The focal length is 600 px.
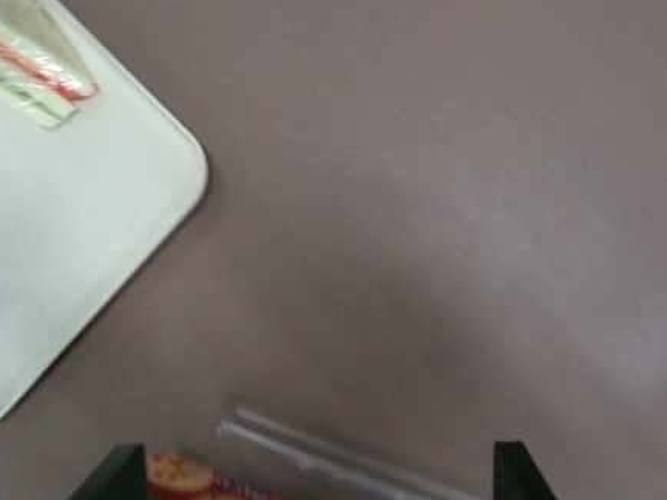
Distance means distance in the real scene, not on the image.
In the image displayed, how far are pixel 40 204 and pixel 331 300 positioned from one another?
0.219 metres

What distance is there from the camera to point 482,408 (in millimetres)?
366

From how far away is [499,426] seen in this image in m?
0.363

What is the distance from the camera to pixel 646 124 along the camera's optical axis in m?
0.350

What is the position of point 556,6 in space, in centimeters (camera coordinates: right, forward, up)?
(13.9, 36.1, 15.2)

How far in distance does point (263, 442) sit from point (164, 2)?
307mm

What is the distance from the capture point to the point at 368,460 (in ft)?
1.243

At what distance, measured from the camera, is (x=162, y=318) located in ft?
1.343

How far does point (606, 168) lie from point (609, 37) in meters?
0.081

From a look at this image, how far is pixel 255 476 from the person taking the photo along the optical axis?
394 mm

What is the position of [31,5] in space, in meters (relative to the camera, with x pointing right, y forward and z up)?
(-0.212, 0.425, 0.173)

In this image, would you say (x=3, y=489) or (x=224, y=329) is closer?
(x=224, y=329)

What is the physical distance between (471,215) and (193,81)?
208mm

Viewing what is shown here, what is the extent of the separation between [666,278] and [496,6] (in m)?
0.198

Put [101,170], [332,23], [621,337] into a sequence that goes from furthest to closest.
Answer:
1. [101,170]
2. [332,23]
3. [621,337]

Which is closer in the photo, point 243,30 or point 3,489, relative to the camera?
point 243,30

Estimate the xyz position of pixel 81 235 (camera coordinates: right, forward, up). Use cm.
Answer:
(-17.5, 42.2, 1.0)

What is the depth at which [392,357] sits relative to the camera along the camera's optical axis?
14.86 inches

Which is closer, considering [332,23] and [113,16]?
[332,23]

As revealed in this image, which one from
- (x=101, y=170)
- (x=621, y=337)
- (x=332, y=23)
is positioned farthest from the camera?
(x=101, y=170)

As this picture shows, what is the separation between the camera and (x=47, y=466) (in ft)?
1.393

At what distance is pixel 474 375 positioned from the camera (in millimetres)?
367

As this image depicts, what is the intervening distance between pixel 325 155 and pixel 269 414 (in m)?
0.174
